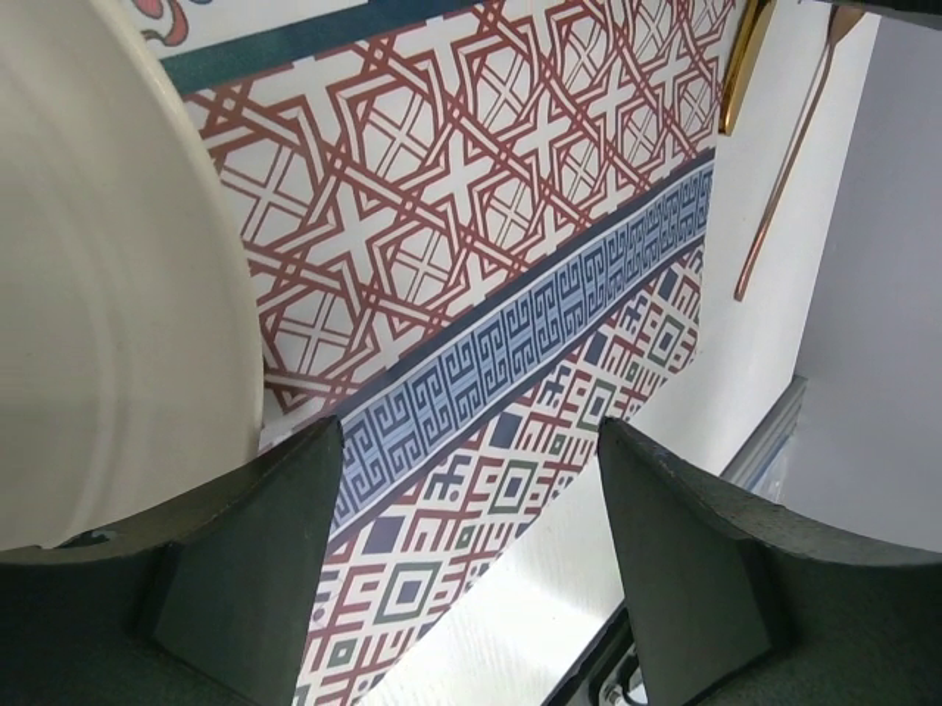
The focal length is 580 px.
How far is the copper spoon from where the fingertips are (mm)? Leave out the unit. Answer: 343
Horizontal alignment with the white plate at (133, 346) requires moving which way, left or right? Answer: left
